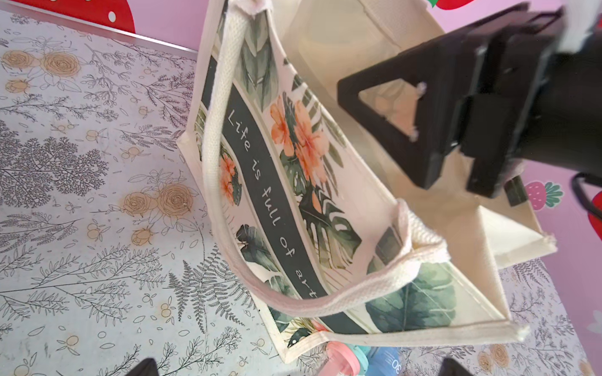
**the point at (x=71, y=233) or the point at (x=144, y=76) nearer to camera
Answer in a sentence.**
Between the point at (x=71, y=233) and the point at (x=144, y=76), the one that comes first in depth is the point at (x=71, y=233).

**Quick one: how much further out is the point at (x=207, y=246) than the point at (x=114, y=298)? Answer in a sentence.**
Along the optical axis, the point at (x=207, y=246) is offset behind the point at (x=114, y=298) by 0.057m.

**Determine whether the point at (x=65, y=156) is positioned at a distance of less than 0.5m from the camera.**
yes

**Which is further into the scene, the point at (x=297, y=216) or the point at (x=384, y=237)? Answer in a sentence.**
Of the point at (x=297, y=216) and the point at (x=384, y=237), the one farther from the camera is the point at (x=297, y=216).

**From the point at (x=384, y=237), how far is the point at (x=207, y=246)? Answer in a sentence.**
The real-world distance between the point at (x=384, y=237) and the point at (x=207, y=246) is approximately 0.249m.

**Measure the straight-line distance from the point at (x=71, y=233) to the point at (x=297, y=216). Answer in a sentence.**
Measured point to point, the point at (x=71, y=233) and the point at (x=297, y=216) are 0.245m apart.

